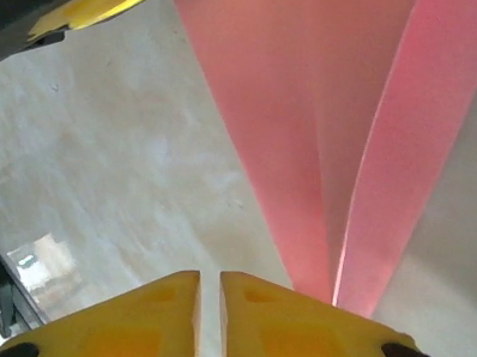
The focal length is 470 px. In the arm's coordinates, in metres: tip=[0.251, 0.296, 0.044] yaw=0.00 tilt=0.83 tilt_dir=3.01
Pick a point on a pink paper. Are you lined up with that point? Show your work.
Pink paper: pixel (463, 8)
Going straight down, the gripper lands at: (314, 227)
Error right in the image: about 0.025 m
Error up in the image: about 0.055 m
Image right, in the arm's axes = (cos(yaw), sin(yaw)) = (cos(0.00), sin(0.00)) = (1.000, 0.000)
Image up, in the arm's axes = (-sin(yaw), cos(yaw)) = (0.000, 1.000)
Move = error right * image right + error up * image up = 0.025 * (1.000, 0.000) + 0.055 * (0.000, 1.000) = (0.025, 0.055) m
New position = tip + move = (0.251, 0.296) + (0.025, 0.055) = (0.276, 0.351) m
Distance to move = sqrt(0.025^2 + 0.055^2) = 0.060 m
Lined up (within 0.02 m)? 0.060 >= 0.02, so no
